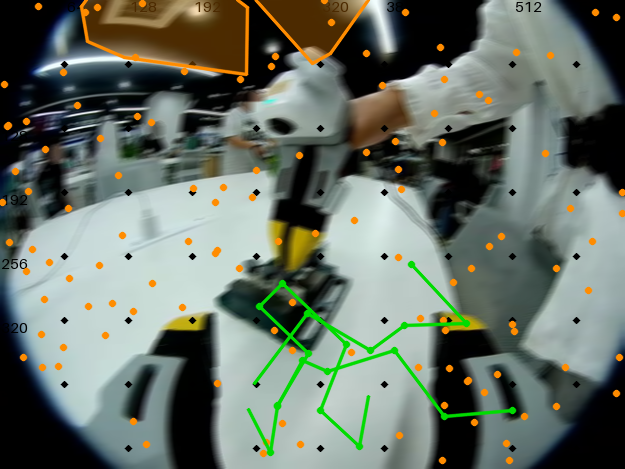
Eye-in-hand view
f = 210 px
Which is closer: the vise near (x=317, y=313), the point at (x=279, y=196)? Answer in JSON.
{"estimate": "point at (x=279, y=196)"}
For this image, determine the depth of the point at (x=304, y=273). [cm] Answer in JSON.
{"estimate_cm": 29.5}
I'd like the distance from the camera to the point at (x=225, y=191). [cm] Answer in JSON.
{"estimate_cm": 82.5}
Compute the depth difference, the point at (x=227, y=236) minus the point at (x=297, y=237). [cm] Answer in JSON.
{"estimate_cm": 23.1}
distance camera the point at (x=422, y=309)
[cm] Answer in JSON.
{"estimate_cm": 27.0}
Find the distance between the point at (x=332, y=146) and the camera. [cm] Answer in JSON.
{"estimate_cm": 17.5}
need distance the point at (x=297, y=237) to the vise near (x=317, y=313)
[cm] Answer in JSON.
{"estimate_cm": 11.7}
